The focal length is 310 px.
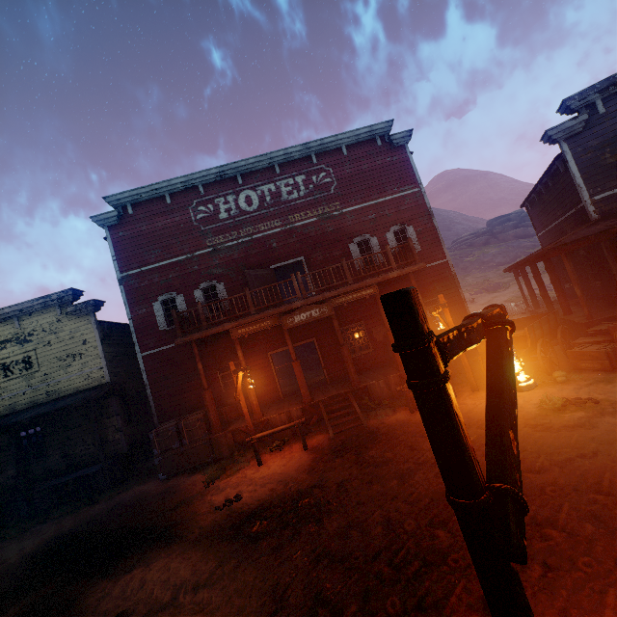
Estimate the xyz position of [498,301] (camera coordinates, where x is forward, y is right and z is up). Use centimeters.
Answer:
(3191, 1969, 75)

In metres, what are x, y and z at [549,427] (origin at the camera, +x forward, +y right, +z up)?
(6.54, 5.10, -2.52)

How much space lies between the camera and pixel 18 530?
10602 mm

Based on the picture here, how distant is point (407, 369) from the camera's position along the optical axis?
1.69 meters

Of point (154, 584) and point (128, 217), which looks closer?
point (154, 584)

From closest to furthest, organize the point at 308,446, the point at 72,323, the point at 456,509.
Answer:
1. the point at 456,509
2. the point at 308,446
3. the point at 72,323

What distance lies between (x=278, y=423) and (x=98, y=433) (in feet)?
23.8

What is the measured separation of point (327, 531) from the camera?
5445 millimetres

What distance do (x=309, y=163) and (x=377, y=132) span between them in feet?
12.9

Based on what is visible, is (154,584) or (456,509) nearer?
(456,509)

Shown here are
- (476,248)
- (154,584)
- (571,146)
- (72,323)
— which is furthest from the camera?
(476,248)

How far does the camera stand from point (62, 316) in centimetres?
1450

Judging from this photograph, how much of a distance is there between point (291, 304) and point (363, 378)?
4587 millimetres

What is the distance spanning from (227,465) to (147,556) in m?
4.28

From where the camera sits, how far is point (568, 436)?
5.99 meters

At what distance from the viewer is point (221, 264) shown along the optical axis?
15.3 metres

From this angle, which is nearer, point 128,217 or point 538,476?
point 538,476

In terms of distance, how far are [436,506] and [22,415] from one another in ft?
51.7

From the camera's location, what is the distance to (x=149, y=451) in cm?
1591

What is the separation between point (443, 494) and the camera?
17.9ft

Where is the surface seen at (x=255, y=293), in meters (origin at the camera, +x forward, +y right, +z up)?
(14.09, -2.40, 0.68)

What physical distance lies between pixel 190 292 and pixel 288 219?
6.09 meters

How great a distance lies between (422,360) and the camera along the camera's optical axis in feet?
5.30
